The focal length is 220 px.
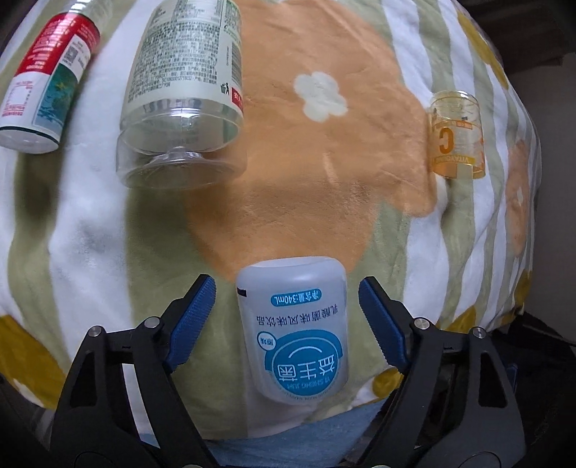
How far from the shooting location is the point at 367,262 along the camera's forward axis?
0.156m

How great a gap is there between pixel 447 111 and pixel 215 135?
20.4 cm

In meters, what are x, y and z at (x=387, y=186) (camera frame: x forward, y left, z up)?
(0.159, -0.077, 0.026)

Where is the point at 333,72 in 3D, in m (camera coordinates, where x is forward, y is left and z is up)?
(0.148, -0.036, 0.120)

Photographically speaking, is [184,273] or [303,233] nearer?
[184,273]

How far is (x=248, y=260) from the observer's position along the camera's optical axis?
132 millimetres

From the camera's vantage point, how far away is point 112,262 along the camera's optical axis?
0.100m

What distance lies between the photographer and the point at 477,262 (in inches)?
8.98

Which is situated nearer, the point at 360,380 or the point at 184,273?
the point at 184,273

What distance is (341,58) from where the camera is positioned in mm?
151

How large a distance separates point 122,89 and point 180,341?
6.12 inches

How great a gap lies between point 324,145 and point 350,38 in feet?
0.427

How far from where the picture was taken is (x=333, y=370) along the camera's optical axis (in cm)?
8.9

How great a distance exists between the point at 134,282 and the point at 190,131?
95 millimetres

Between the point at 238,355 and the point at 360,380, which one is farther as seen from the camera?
the point at 360,380

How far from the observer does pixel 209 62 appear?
0.070 metres

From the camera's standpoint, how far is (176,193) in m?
0.114
